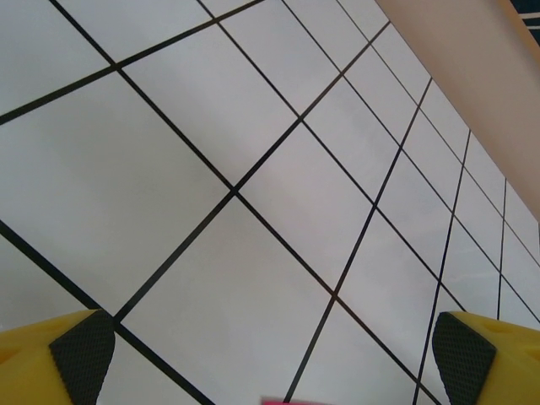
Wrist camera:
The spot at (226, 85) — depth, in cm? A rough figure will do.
Maybe 24cm.
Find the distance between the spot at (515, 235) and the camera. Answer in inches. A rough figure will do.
About 18in.
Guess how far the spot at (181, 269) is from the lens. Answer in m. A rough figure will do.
0.17m from the camera.
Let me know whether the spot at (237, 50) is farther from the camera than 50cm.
no
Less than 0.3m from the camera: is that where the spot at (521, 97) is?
no
